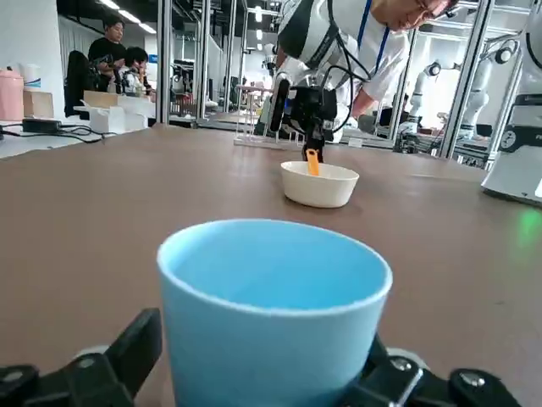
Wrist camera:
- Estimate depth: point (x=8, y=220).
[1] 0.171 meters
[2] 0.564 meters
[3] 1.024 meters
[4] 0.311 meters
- [4]
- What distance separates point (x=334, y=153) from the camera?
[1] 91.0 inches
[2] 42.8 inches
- [2]
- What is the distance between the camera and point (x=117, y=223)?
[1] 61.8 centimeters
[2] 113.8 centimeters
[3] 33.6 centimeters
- [3]
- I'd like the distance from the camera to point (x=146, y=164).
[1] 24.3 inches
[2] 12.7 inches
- [1]
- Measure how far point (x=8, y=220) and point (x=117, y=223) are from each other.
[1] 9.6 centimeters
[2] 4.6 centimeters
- [1]
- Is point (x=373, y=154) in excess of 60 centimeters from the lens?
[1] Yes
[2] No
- [1]
